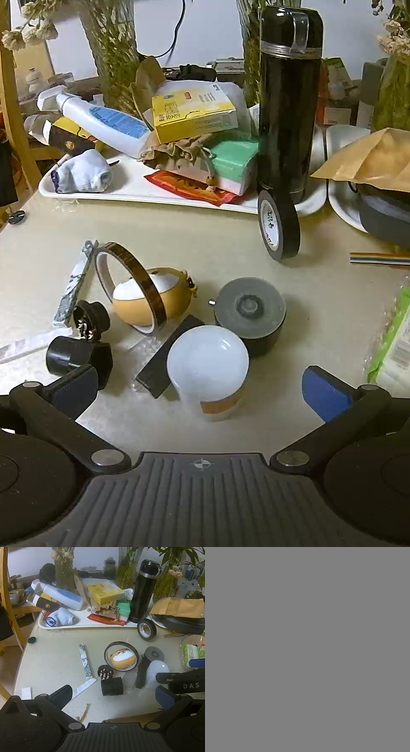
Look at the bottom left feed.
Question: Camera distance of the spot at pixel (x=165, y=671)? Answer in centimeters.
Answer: Roughly 28 cm.

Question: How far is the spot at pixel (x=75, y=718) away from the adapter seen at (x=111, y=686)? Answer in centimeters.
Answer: Roughly 11 cm.

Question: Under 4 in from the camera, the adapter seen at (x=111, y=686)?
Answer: No.

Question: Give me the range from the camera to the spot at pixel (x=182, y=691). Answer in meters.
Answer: Roughly 0.15 m.

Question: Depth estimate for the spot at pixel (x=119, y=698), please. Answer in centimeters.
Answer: Roughly 30 cm.

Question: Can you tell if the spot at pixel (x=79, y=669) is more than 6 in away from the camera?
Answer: Yes.

